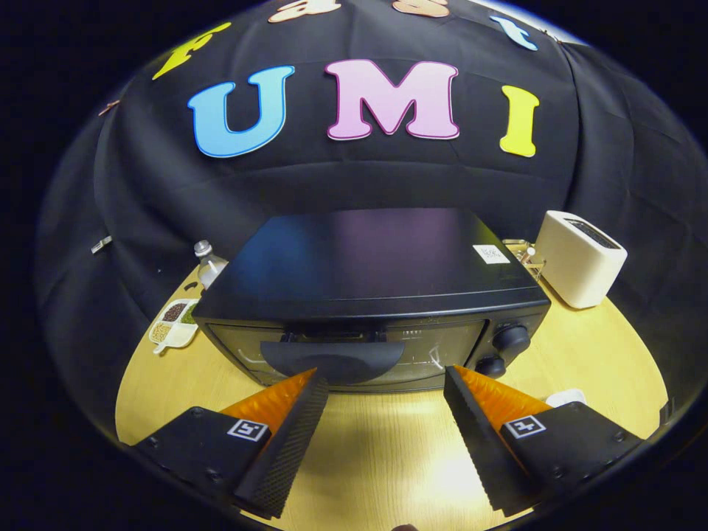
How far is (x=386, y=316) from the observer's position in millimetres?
163

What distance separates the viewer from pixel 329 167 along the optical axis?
26.43 inches

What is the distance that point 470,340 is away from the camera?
17.8 cm

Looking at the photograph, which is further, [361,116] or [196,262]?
[196,262]

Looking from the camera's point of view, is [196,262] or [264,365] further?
[196,262]

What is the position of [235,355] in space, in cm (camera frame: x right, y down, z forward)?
(-12.8, 10.5, 21.7)

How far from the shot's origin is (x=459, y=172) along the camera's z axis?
2.188 ft

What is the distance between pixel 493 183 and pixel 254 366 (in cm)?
86.3

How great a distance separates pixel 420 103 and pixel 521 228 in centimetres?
65.6

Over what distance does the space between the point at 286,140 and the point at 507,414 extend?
789 mm

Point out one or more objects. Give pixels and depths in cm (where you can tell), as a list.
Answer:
- bottle (207,260): 38.6 cm
- dark handle (332,359)
- toaster oven (376,272): 20.8 cm
- divided dish (174,323)
- wooden desk (383,457)
- white toaster (580,258): 30.5 cm

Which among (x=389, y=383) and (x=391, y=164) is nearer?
(x=389, y=383)

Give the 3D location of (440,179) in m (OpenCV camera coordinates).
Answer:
(0.265, -0.316, 0.684)

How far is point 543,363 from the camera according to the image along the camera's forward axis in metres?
0.259

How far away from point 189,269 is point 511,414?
106.6cm

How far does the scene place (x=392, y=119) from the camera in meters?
0.577

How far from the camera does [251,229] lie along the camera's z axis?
781mm

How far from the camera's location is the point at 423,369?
0.700 ft
